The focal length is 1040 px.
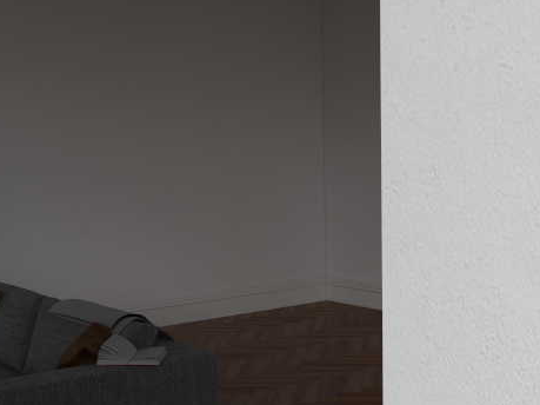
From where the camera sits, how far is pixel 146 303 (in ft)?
28.5

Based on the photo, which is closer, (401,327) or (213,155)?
(401,327)

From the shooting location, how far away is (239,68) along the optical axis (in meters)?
9.20

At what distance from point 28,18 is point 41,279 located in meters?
2.00

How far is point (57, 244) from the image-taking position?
26.8ft

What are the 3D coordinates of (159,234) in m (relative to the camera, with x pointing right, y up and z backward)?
(-0.93, -0.27, -8.77)

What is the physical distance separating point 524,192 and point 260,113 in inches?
342

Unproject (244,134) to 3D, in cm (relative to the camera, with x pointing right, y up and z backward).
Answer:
(-23, 59, -926)

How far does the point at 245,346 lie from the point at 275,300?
1.66 m

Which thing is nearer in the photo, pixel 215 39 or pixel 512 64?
pixel 512 64

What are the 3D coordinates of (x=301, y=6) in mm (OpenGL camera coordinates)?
(283, 1764, -9593)

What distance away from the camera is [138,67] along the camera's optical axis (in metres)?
8.57

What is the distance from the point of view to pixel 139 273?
866 centimetres

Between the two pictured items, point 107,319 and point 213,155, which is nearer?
point 107,319

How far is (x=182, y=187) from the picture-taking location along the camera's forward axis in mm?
8890

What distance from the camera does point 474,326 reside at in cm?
74

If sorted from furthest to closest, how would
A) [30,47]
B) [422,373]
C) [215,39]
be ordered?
[215,39] > [30,47] > [422,373]

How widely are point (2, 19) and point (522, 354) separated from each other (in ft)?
24.9

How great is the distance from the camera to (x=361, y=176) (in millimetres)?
9445

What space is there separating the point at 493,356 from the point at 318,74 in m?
9.11

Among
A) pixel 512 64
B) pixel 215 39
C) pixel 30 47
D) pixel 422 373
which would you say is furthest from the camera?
pixel 215 39

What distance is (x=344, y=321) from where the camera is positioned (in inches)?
347

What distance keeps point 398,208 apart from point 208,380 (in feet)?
13.5
